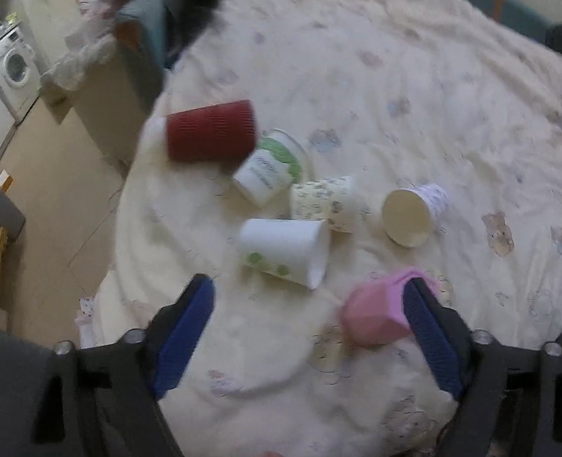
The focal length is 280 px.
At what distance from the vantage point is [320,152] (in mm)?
394

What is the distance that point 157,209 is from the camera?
0.30 m

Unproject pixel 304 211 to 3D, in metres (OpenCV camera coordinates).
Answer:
(0.025, -0.018, 0.298)

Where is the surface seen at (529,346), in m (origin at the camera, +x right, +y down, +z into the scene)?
(0.292, 0.155, 0.215)

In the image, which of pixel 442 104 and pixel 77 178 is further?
pixel 77 178

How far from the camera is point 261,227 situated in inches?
11.00

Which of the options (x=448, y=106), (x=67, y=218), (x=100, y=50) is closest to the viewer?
(x=448, y=106)

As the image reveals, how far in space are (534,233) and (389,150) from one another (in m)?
0.27

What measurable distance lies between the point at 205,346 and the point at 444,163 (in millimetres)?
409

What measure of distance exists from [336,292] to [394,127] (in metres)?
0.30

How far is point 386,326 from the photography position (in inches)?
7.78

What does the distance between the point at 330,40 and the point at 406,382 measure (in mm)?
702

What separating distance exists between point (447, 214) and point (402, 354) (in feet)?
0.66

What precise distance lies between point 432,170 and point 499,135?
0.20m

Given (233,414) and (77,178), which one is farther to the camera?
(77,178)

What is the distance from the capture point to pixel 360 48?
21.16 inches

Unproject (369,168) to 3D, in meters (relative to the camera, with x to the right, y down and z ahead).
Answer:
(0.125, -0.085, 0.377)

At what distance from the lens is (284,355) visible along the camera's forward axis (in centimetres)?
23.8

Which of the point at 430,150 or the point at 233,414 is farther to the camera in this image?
the point at 430,150

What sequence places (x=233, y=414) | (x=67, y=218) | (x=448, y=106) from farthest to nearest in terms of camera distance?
(x=67, y=218) → (x=448, y=106) → (x=233, y=414)

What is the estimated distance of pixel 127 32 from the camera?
1.257ft

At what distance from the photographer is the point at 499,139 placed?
1.250ft

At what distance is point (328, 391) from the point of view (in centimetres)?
22.8
